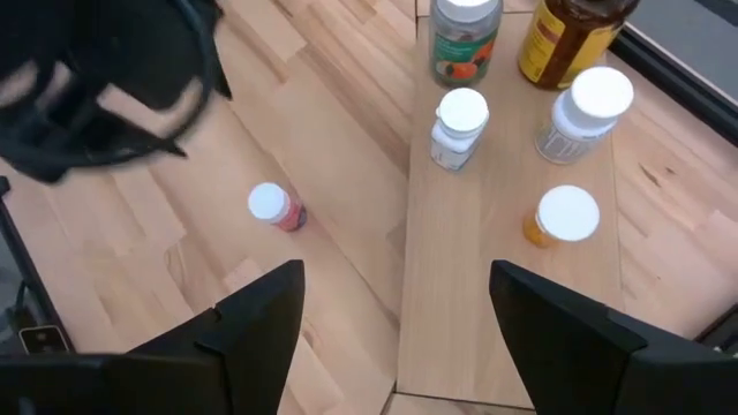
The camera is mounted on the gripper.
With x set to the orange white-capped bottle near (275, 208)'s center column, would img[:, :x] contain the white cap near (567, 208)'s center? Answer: no
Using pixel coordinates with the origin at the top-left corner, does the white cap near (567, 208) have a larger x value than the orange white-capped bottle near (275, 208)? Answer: yes
